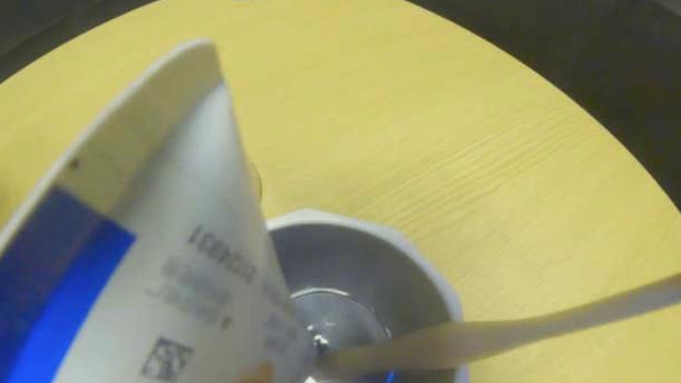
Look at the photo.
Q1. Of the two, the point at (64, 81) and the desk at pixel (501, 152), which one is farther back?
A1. the point at (64, 81)

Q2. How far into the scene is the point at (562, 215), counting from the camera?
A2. 22.5 centimetres

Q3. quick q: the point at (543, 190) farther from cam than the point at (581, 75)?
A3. no

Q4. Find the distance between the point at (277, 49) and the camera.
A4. 32.1 centimetres

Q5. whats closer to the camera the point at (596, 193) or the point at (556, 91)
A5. the point at (596, 193)

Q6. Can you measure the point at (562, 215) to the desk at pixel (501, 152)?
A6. 6.9 centimetres

